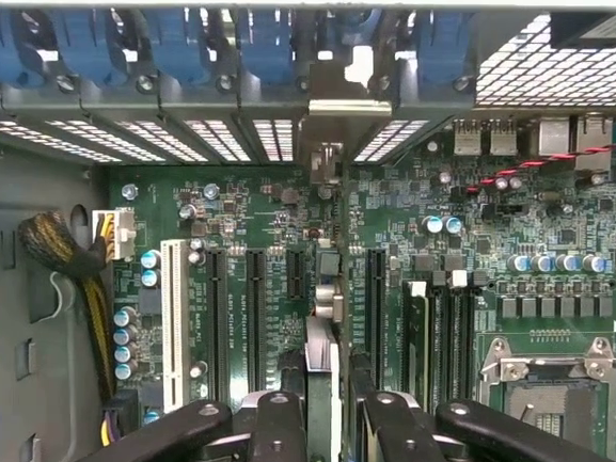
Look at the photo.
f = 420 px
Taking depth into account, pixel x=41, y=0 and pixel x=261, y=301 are seventeen centimetres apart.
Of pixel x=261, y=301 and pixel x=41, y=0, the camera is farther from pixel x=261, y=301.
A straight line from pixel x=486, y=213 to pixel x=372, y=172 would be six centimetres long.
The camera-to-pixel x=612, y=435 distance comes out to twenty-two centimetres.
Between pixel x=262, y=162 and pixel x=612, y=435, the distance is twenty-four centimetres.
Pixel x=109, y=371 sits twenty-one centimetres from the camera.
